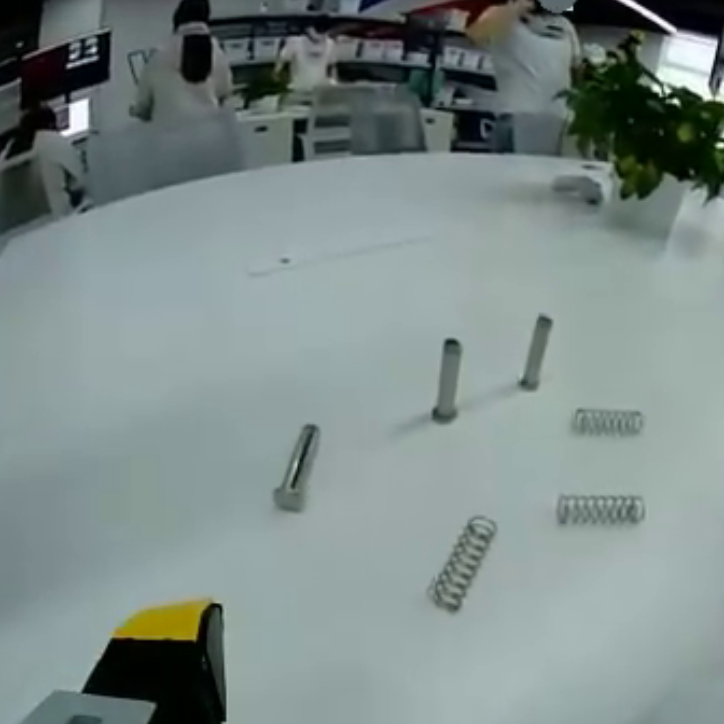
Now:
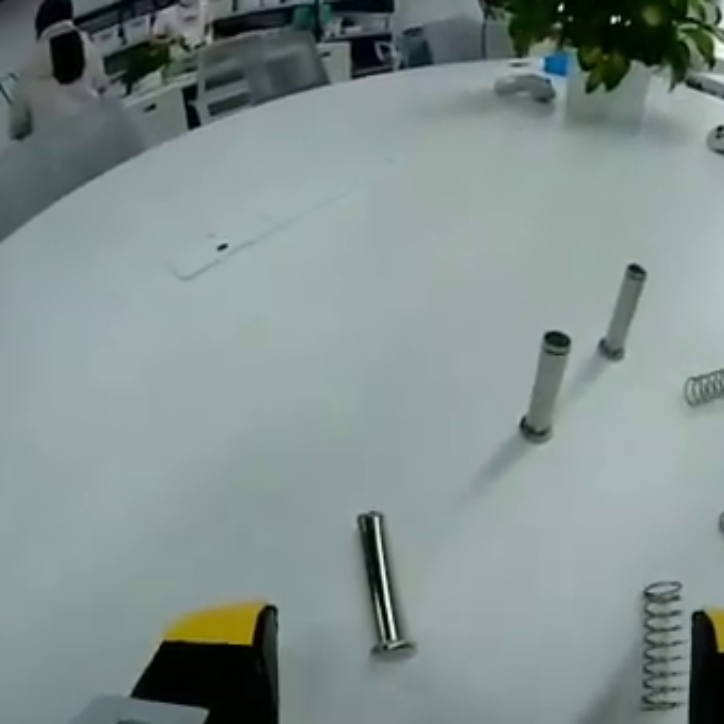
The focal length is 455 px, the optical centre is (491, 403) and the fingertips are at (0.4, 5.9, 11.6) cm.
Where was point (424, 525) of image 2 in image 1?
[343, 445]
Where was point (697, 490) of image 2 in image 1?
[553, 484]
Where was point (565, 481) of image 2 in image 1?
[451, 452]
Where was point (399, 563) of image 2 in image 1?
[317, 459]
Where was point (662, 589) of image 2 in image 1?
[488, 531]
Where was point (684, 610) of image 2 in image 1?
[490, 549]
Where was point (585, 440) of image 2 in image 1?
[479, 432]
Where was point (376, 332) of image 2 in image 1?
[370, 339]
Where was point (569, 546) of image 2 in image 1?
[432, 484]
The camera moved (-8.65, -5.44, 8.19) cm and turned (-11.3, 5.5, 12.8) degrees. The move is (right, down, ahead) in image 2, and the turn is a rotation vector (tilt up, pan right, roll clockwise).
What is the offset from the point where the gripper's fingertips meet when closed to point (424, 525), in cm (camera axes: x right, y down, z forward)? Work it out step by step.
Same point in image 1: (343, 445)
Lens distortion: small
Without the rotation = (343, 445) rotated by (11.3, -5.5, -12.8) degrees = (298, 393)
Parallax in y = 393 - 525 = -132 px
Pixels from centre = 393 - 403 = -10 px
Depth = (focal length * move down - pixels from centre * move ahead) / parallax = (455 * (-5.44) - (-10) * 8.19) / (-132) = (-2475.2 - (-81.9)) / (-132) = -2393.3 / (-132) = 18.1 cm
Right of the camera ~ -2.8 cm
Down from the camera ~ 5.1 cm
Offset = (right, down, depth) - fingertips = (-2.8, 5.1, 18.1) - (0.4, 5.9, 11.6) = (-3.2, -0.8, 6.5) cm
Would the fingertips close on that exact spot? no
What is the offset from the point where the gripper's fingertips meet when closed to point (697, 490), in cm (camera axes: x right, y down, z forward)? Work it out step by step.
Same point in image 1: (553, 484)
Lens distortion: too large to triangulate
Depth ~ 20.2 cm
Right of the camera ~ 10.0 cm
Down from the camera ~ 4.2 cm
Offset = (right, down, depth) - fingertips = (10.0, 4.2, 20.2) - (0.4, 5.9, 11.6) = (9.6, -1.7, 8.6) cm
Would the fingertips close on that exact spot? no
